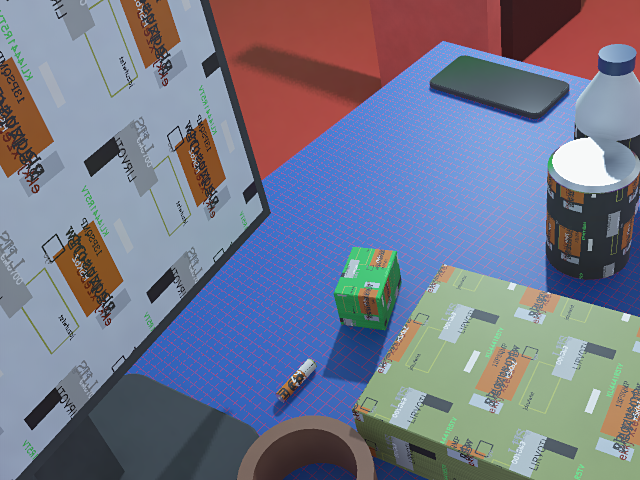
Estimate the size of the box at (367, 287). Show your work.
Actual size: about 7.2 cm
Endpoints: (362, 326), (373, 249)
Size in pixels = sqrt((373 - 362)^2 + (326 - 249)^2) = 78 px
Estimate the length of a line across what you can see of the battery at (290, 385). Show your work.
Actual size: about 4.6 cm
Endpoints: (278, 399), (313, 361)
Size in pixels = sqrt((313 - 278)^2 + (399 - 361)^2) = 52 px
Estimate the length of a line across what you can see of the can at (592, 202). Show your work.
Actual size: about 12.5 cm
Endpoints: (591, 279), (594, 138)
Size in pixels = sqrt((594 - 591)^2 + (279 - 138)^2) = 141 px
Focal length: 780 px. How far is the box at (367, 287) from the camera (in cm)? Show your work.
Distance from the camera = focal length * actual size / size in pixels = 780 * 7.2 / 78 = 72.0 cm
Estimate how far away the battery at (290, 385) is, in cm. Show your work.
Distance from the camera = focal length * actual size / size in pixels = 780 * 4.6 / 52 = 69.0 cm
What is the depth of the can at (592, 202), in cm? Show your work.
Distance from the camera = focal length * actual size / size in pixels = 780 * 12.5 / 141 = 69.1 cm
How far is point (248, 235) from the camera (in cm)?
67.2
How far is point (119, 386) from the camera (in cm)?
69.6
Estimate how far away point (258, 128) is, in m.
2.525
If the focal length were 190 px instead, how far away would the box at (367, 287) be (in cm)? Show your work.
Distance from the camera = focal length * actual size / size in pixels = 190 * 7.2 / 78 = 17.5 cm
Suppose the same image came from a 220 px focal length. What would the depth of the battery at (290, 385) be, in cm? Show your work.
Distance from the camera = focal length * actual size / size in pixels = 220 * 4.6 / 52 = 19.5 cm
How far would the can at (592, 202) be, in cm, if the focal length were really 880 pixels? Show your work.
Distance from the camera = focal length * actual size / size in pixels = 880 * 12.5 / 141 = 78.0 cm
